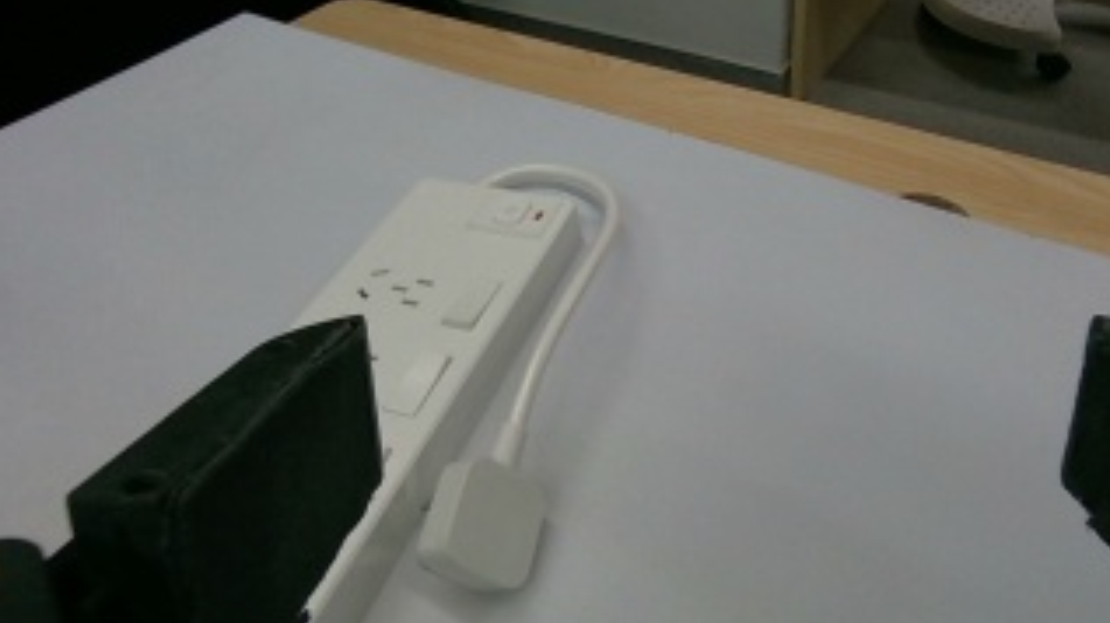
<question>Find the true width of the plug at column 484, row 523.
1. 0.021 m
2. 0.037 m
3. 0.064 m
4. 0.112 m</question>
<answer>2</answer>
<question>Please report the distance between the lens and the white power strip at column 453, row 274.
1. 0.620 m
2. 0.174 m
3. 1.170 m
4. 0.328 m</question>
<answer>4</answer>
